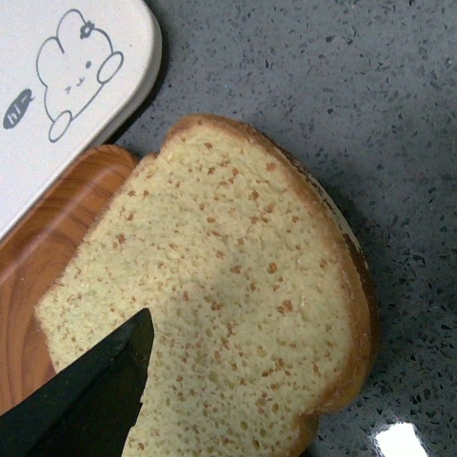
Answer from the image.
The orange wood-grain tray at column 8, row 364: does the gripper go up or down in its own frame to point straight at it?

Down.

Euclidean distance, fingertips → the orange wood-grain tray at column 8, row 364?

About 19.7 centimetres.

